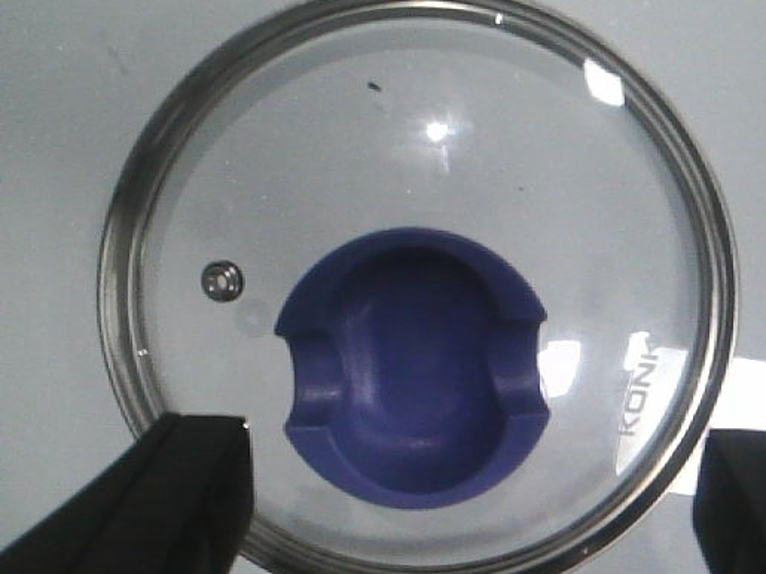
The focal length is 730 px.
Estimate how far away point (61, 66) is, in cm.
19.4
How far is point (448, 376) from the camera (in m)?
0.16
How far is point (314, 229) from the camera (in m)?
0.20
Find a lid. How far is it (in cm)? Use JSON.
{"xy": [418, 237], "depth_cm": 14.8}
